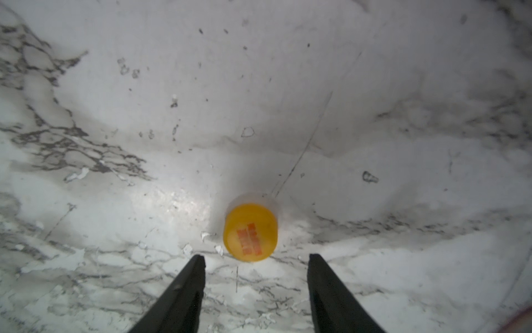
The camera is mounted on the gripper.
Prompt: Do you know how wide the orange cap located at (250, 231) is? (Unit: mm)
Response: 28 millimetres or so.

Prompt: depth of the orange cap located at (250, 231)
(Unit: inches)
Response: Depth: 4 inches.

